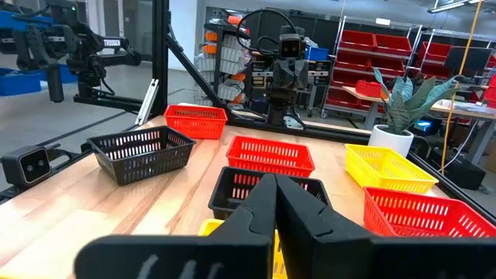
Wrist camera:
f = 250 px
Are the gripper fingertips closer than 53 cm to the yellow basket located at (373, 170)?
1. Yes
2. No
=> 1.
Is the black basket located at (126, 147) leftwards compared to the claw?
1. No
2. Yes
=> 2.
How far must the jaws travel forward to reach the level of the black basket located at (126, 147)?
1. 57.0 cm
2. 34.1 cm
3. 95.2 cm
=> 2.
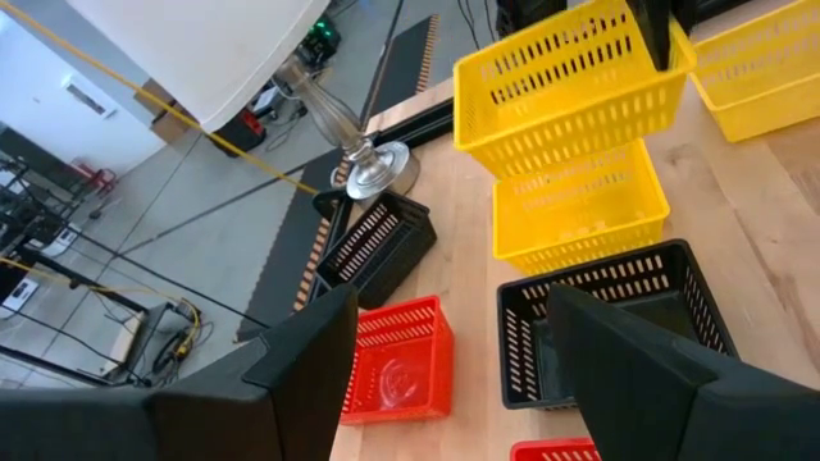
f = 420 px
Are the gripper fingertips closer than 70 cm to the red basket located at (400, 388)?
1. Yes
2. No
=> 1.
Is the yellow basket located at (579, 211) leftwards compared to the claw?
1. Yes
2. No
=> 2.
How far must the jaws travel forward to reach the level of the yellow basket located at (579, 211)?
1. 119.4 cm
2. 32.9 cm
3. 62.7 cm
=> 2.
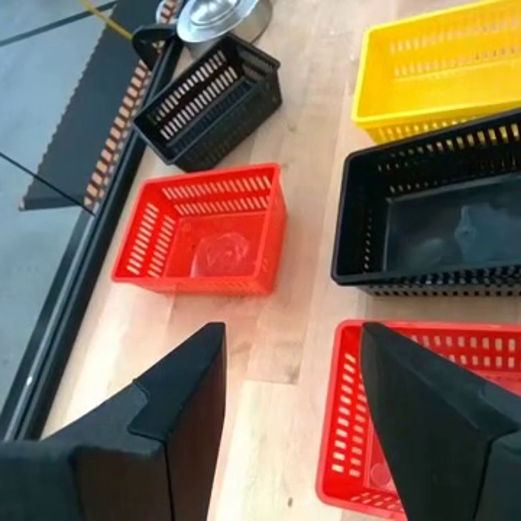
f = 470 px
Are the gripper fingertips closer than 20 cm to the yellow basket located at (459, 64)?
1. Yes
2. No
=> 2.
